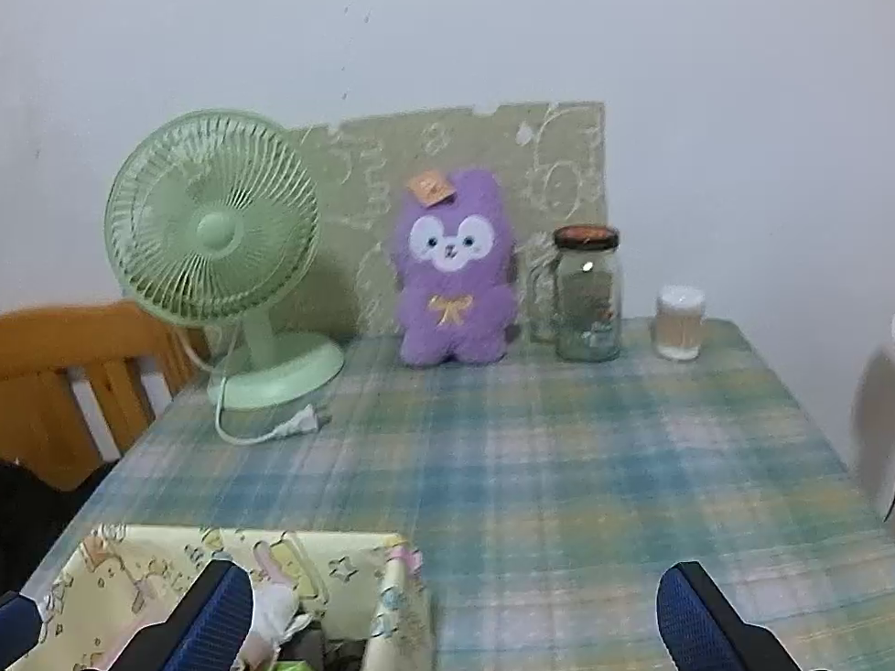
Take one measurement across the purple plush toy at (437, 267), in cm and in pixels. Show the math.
Physical size ~ 12.5 cm
Opposite edges: (396, 269), (509, 264)
Apparent size = sqrt((509 - 396)**2 + (269 - 264)**2) = 113 px
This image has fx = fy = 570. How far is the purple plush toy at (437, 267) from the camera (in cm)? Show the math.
Distance from the camera = focal length * physical size / apparent size = 570 * 12.5 / 113 = 63.1 cm
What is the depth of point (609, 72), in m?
0.55
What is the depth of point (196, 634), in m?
0.09
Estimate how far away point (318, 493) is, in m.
0.46
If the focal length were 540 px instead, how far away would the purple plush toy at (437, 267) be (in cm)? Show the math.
Distance from the camera = focal length * physical size / apparent size = 540 * 12.5 / 113 = 59.7 cm
